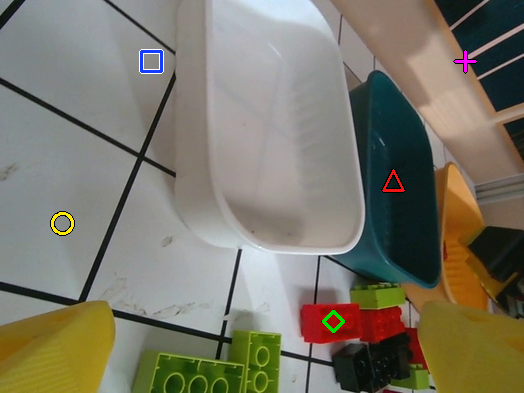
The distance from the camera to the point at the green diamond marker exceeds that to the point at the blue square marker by 42 mm.
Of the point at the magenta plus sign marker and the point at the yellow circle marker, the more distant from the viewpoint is the point at the magenta plus sign marker.
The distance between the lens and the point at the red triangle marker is 463 mm.
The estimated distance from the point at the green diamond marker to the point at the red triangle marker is 254 mm.
